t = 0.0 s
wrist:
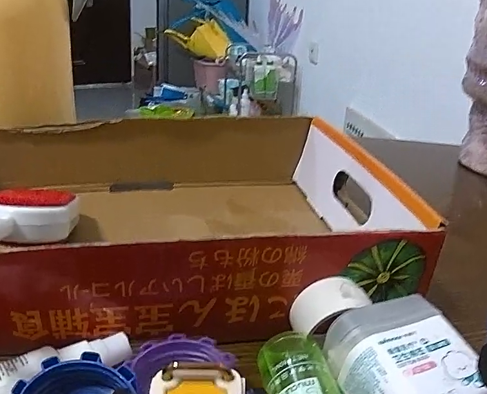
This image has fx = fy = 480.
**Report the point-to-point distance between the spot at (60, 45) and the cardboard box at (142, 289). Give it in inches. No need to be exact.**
14 inches

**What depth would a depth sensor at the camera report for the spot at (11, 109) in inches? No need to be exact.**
17 inches

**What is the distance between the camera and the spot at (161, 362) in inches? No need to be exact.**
8 inches

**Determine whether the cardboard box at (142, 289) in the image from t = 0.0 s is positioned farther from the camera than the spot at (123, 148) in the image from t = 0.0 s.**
no

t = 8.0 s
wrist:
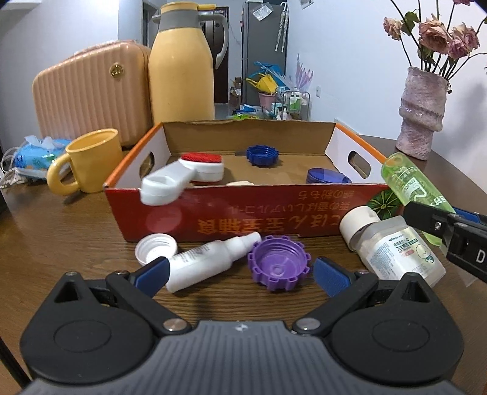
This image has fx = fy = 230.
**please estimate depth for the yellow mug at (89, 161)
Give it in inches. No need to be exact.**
11 inches

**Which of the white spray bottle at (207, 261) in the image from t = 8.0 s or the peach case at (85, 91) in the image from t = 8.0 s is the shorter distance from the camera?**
the white spray bottle

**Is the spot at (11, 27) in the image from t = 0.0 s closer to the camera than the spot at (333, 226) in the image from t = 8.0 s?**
no

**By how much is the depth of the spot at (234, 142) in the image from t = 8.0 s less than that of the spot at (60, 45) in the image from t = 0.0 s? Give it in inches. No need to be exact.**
3 inches

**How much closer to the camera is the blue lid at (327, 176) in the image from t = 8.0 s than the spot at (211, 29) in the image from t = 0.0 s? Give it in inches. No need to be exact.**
89 inches

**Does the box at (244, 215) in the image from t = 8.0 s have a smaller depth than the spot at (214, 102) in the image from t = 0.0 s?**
yes

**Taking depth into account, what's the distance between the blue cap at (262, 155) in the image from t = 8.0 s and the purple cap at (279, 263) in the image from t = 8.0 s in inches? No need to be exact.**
9 inches

